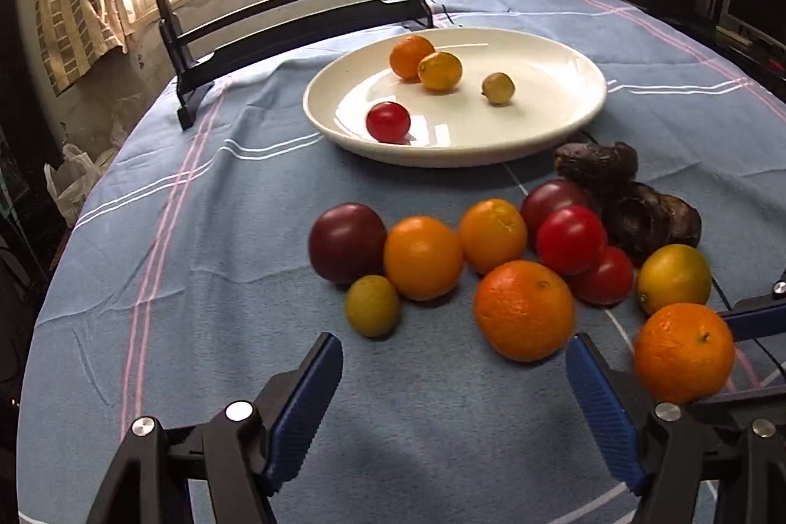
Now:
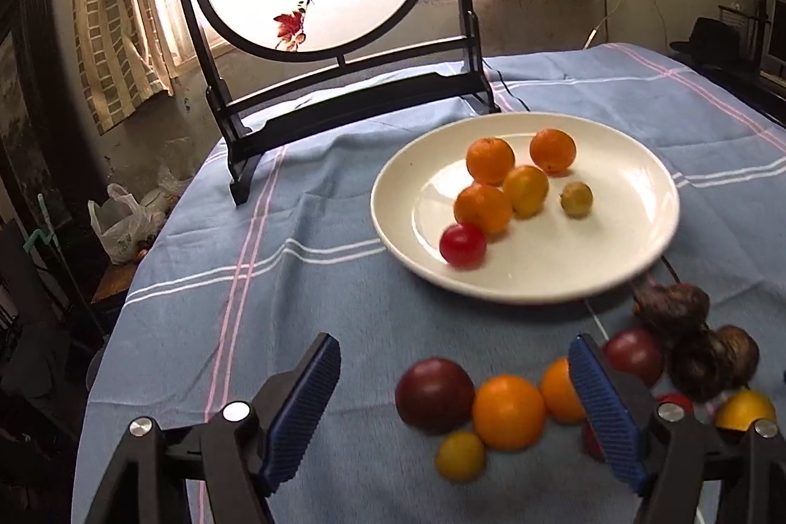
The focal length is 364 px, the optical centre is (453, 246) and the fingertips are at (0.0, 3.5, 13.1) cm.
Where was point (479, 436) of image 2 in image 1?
[391, 280]
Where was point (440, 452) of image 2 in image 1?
[349, 297]
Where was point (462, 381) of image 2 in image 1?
[374, 224]
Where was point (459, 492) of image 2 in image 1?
[374, 351]
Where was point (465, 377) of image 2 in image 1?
[377, 219]
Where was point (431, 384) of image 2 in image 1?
[341, 227]
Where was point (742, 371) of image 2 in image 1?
[680, 232]
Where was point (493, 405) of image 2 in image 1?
[404, 243]
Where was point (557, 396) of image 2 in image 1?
[475, 239]
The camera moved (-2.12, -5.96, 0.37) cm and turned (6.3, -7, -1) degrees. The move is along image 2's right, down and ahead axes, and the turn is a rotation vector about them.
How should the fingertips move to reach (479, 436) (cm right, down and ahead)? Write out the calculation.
Same point in image 1: (391, 280)
Lens distortion: too large to triangulate
Depth ≈ 16.1 cm
Right of the camera ≈ 1.3 cm
Down from the camera ≈ 9.4 cm
Offset = (right, down, depth) − fingertips = (1.3, 9.4, 16.1) − (0.0, 3.5, 13.1) = (1.3, 5.9, 3.0) cm
If I closed now, would that point be between the fingertips? no
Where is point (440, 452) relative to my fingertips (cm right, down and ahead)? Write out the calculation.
Same point in image 1: (349, 297)
Lens distortion: too large to triangulate
Depth ≈ 15.4 cm
Right of the camera ≈ -0.6 cm
Down from the camera ≈ 9.9 cm
Offset = (right, down, depth) − fingertips = (-0.6, 9.9, 15.4) − (0.0, 3.5, 13.1) = (-0.6, 6.4, 2.3) cm
If I closed now, would that point be between the fingertips? no
